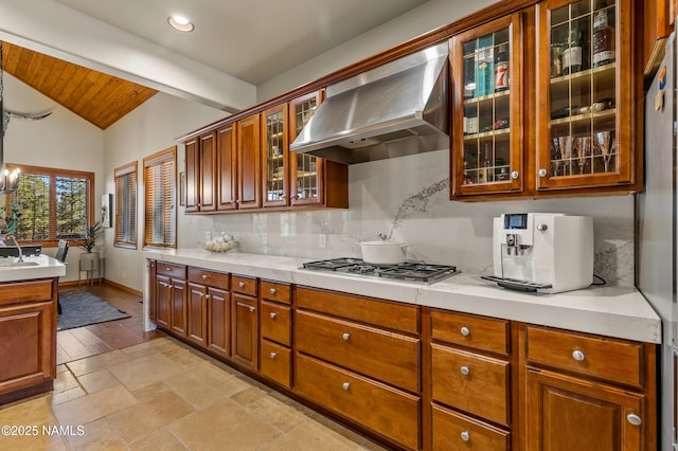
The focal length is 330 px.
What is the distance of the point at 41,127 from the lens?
6.52 m

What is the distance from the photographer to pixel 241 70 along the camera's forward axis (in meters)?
3.53

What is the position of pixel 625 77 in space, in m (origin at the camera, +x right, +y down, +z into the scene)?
(1.20, -0.62, 1.39)

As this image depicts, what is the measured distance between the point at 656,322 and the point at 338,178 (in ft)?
6.78

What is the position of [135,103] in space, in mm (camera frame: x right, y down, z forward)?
(-3709, -2225, 6023)

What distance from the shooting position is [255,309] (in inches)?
101

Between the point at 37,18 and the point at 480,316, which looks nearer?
the point at 480,316

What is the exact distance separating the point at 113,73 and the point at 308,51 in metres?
1.75

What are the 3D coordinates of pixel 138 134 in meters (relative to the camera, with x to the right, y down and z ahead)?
(-3.71, -1.68, 6.13)

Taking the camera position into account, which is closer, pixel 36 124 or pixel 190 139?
pixel 190 139

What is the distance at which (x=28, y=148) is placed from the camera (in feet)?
20.9

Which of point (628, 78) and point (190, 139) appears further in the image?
point (190, 139)

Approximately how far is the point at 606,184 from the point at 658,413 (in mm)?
879

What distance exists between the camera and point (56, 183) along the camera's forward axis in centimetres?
679

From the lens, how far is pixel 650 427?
1127 mm

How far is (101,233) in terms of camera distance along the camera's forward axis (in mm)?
7398

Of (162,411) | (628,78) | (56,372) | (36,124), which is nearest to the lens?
(628,78)

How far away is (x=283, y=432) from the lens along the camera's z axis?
2.04m

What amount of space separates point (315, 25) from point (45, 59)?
5164mm

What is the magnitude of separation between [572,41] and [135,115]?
6942mm

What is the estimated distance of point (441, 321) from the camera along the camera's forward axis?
1.60 meters

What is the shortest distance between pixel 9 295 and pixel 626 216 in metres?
3.87

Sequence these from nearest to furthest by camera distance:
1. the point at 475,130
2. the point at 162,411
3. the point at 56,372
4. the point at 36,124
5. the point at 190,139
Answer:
the point at 475,130 → the point at 162,411 → the point at 56,372 → the point at 190,139 → the point at 36,124
